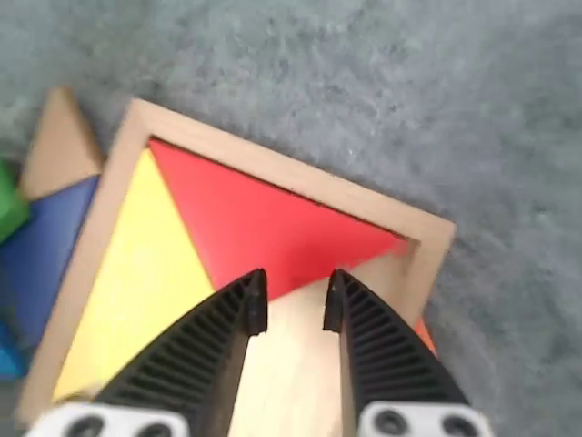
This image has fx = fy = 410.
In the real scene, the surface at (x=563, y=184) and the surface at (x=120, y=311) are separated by 0.17 m, point to point.
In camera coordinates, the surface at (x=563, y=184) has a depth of 0.16 m.
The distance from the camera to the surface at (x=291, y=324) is 0.16 m.
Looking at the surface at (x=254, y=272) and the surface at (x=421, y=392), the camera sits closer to the surface at (x=421, y=392).
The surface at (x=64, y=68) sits 0.15 m from the camera.
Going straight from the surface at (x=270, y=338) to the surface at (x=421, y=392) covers 0.08 m.
